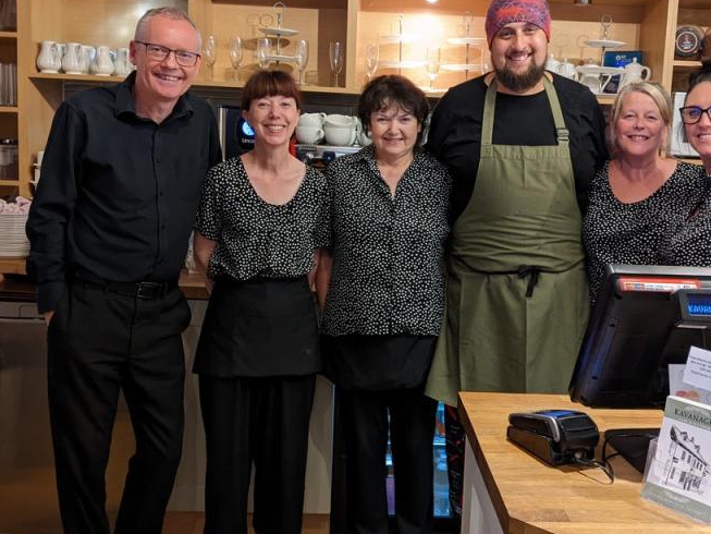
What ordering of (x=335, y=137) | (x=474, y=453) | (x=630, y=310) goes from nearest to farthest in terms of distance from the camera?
(x=630, y=310)
(x=474, y=453)
(x=335, y=137)

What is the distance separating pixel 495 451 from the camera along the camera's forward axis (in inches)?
55.4

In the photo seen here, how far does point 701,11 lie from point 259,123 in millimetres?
2484

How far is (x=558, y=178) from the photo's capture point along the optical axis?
7.38 ft

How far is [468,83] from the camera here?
2432mm

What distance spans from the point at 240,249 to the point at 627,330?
133 cm

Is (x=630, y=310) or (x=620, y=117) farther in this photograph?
(x=620, y=117)

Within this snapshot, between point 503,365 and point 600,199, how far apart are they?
58cm

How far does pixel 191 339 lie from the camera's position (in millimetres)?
2818

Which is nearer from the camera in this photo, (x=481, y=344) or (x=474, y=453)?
(x=474, y=453)

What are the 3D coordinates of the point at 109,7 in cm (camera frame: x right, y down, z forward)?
(-119, -126, 369)

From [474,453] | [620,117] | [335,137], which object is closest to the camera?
[474,453]

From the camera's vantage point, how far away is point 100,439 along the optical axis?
2.32 m

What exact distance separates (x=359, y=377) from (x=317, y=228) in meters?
0.48

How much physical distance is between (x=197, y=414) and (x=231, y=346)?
59cm

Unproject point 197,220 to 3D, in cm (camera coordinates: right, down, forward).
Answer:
(-48, -14, 236)

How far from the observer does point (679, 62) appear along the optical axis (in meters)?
3.25

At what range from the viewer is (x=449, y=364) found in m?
2.37

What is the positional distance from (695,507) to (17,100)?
319cm

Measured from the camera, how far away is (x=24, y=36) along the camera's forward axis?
132 inches

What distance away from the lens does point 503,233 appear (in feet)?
7.44

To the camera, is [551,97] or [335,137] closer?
[551,97]

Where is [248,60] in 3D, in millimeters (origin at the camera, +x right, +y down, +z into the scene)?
(-517, -1006, 3689)
